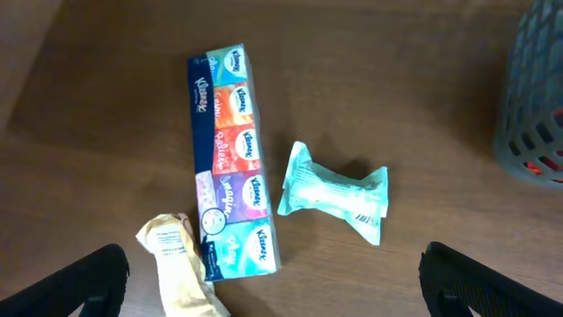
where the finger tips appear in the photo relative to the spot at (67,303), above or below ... above
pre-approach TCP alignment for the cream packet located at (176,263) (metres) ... left: 0.103 / down: 0.141
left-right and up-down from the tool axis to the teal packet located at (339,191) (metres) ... right: 0.058 / down: 0.086
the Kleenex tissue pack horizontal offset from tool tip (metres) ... left: 0.056
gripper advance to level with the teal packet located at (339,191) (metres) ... 0.178
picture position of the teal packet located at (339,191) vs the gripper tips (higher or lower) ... higher
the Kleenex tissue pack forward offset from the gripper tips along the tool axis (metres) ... 0.210
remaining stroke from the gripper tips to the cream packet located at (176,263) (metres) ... 0.133
